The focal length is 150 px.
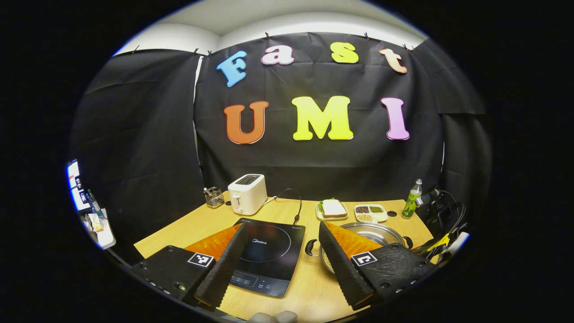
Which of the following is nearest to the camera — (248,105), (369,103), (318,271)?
(318,271)

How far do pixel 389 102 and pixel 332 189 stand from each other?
66.7 cm

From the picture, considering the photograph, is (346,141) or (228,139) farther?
(228,139)

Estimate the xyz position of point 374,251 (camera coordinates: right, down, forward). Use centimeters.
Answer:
(6.2, 7.0, 6.7)

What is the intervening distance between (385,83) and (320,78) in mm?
414

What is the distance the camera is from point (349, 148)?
2.291 ft

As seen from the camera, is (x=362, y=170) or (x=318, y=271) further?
(x=362, y=170)

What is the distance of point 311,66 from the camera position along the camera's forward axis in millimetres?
660

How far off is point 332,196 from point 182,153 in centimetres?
98.6

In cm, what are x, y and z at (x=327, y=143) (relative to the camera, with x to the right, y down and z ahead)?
(21.7, -12.2, 72.3)

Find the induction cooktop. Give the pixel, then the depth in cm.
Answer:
[269, 255], 30.9 cm

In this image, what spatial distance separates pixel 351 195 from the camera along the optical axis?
734 mm

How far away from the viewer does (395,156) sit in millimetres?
636

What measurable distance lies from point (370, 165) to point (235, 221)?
29.00 inches

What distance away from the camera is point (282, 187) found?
32.01 inches

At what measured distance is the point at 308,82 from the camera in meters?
0.69

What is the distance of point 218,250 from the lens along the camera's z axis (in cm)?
8.4

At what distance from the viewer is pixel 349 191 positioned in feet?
2.41
